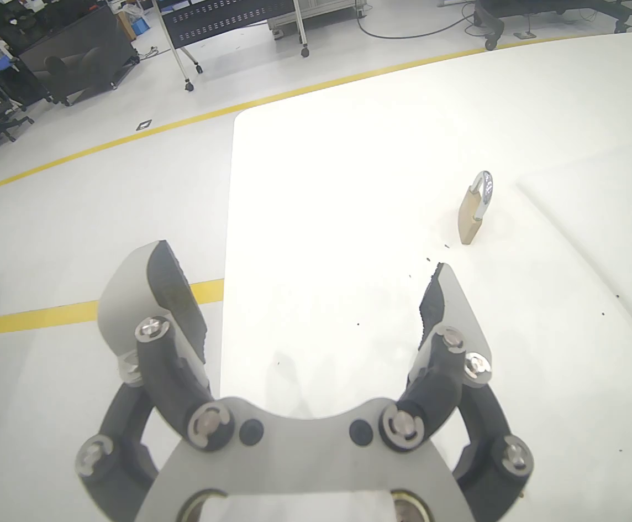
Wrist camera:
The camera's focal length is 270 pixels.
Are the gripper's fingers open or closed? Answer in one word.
Open
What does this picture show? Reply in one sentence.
A two-fingered robot gripper is over a white table with a brass-coloured padlock on it, and there is a pale floor with yellow lines beyond.
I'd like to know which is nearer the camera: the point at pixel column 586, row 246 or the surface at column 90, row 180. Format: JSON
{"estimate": "point at pixel column 586, row 246"}
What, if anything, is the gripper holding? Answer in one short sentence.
The gripper isn't holding anything.
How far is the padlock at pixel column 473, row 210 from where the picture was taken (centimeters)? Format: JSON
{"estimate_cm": 22.4}
